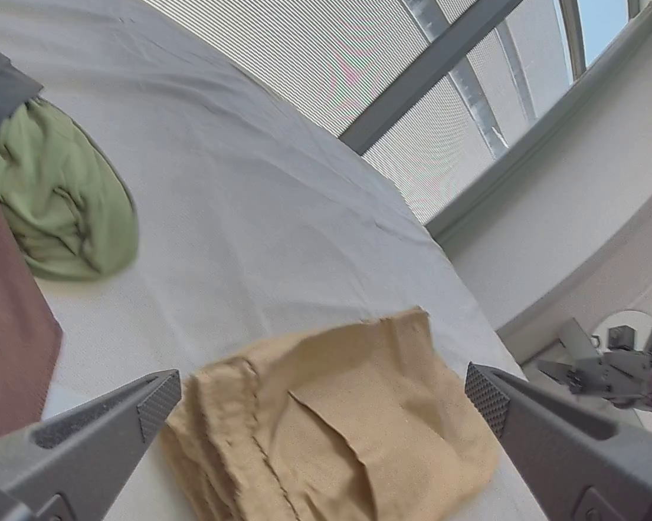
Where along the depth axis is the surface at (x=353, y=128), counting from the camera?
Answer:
57.6 inches.
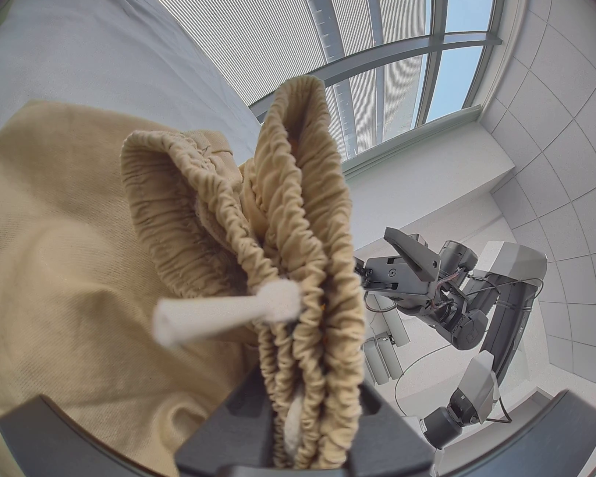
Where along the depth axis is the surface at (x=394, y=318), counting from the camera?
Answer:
78.8 inches.
